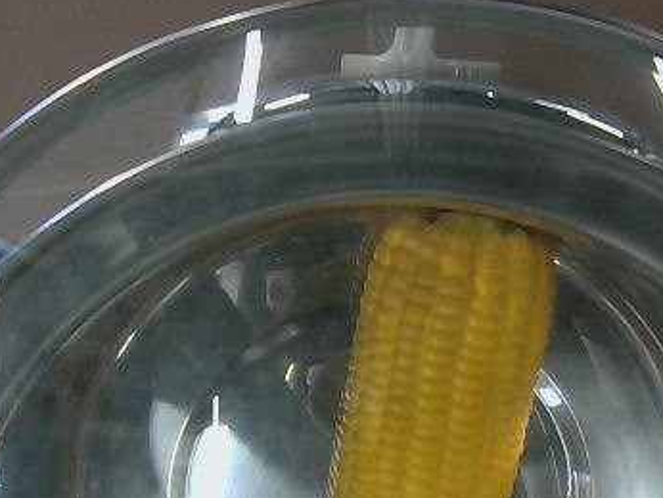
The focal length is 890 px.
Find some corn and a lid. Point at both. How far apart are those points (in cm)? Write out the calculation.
Corn: at (462, 288), depth ≈ 21.4 cm
Lid: at (73, 451), depth ≈ 24.1 cm
Difference across the image ≈ 11.1 cm
Depth difference = 24.1 - 21.4 = 2.7 cm
Distance = √(difference across the image² + depth difference²) = √(11.1² + 2.7²) = 11.4 cm
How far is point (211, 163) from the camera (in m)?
0.186
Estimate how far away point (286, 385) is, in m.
0.287
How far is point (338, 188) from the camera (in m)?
0.200
